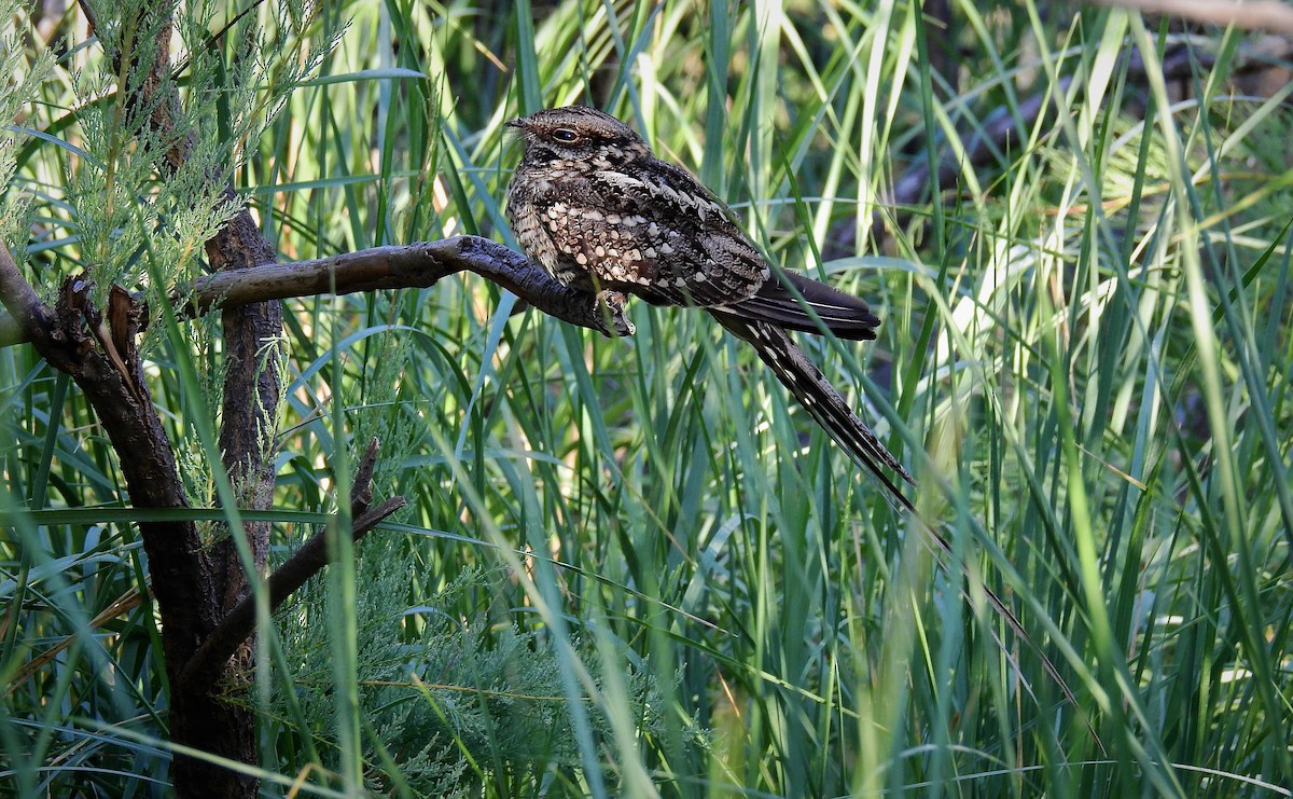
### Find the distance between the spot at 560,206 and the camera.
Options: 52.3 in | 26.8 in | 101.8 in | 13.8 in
26.8 in

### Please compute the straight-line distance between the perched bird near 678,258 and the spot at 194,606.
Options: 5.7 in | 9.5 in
9.5 in

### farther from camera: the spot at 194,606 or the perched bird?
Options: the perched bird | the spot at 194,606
the perched bird

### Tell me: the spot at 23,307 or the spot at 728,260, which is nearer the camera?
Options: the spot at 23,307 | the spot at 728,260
the spot at 23,307

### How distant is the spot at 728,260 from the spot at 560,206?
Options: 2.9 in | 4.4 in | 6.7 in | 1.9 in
2.9 in

